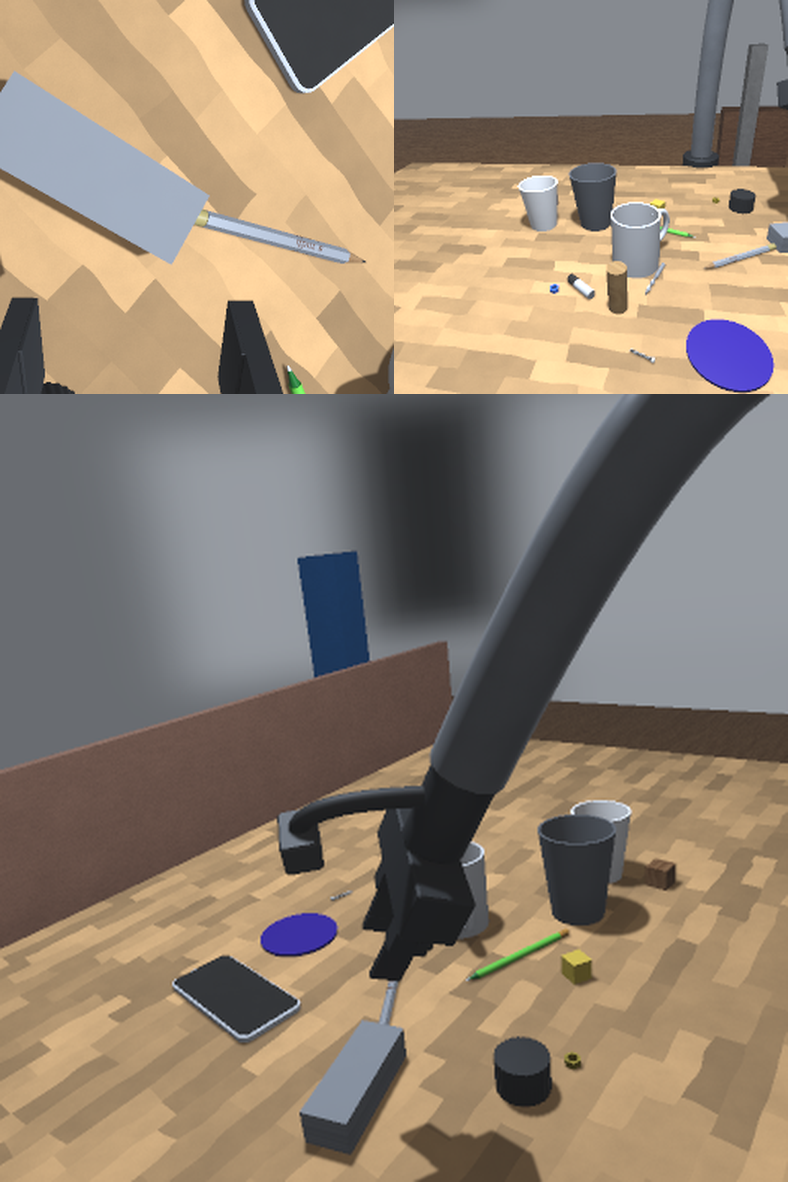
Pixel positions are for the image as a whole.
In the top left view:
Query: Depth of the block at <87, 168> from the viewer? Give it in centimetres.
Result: about 21.1 centimetres
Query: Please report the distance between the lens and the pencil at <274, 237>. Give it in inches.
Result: about 11.1 inches
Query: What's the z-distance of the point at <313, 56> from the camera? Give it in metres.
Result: about 0.284 metres
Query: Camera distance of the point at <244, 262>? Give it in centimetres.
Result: about 28.7 centimetres
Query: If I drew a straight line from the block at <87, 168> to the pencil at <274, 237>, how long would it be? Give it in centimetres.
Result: about 12.6 centimetres
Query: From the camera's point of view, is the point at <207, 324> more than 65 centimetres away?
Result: no
